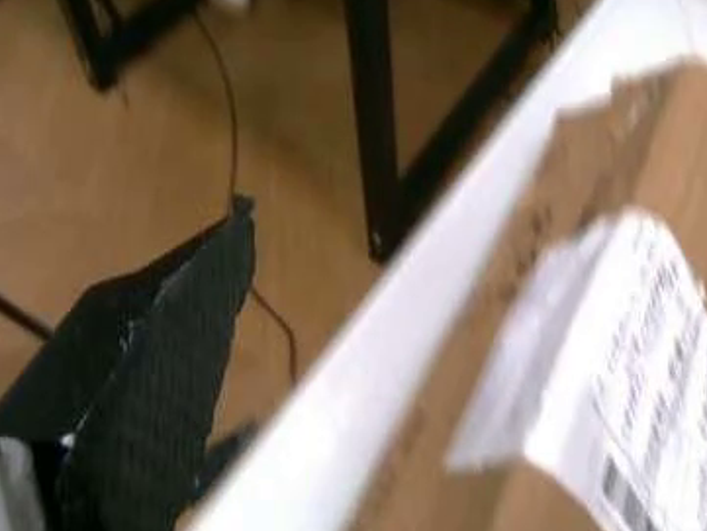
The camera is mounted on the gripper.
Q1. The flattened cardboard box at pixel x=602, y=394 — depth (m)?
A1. 0.155

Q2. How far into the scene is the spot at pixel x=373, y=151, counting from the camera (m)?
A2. 1.121

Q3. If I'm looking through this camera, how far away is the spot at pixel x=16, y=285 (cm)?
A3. 139.3

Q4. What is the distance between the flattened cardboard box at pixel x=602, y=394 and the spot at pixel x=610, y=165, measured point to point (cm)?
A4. 8.3

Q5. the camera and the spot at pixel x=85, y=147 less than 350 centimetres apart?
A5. Yes.

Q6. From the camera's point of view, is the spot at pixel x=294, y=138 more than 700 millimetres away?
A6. Yes.

